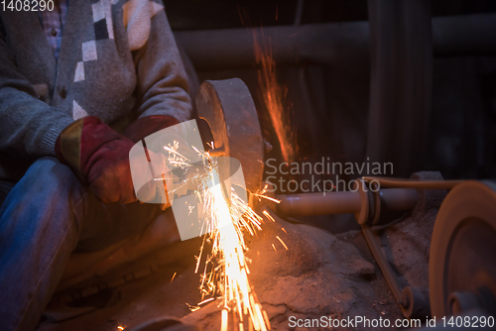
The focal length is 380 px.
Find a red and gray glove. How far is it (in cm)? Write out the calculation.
Pixel: (100, 158)
Opposite edges: (69, 125), (136, 199)
Span in pixels = √((136 - 69)² + (199 - 125)²) = 100 px
Physical span ≈ 25.4 cm
Depth = focal length × physical span / span in pixels = 380 × 25.4 / 100 = 96.5 cm
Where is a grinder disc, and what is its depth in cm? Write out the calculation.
Pixel: (234, 125)
Opposite edges: (214, 80), (259, 188)
Span in pixels = √((259 - 214)² + (188 - 80)²) = 117 px
Physical span ≈ 28.4 cm
Depth = focal length × physical span / span in pixels = 380 × 28.4 / 117 = 92.2 cm
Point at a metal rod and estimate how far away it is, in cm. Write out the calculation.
Pixel: (342, 202)
Opposite edges: (276, 206), (416, 198)
Span in pixels = √((416 - 276)² + (206 - 198)²) = 140 px
Physical span ≈ 48.7 cm
Depth = focal length × physical span / span in pixels = 380 × 48.7 / 140 = 132.2 cm
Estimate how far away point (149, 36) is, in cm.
127.8
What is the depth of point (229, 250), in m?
1.270
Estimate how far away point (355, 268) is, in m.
1.244
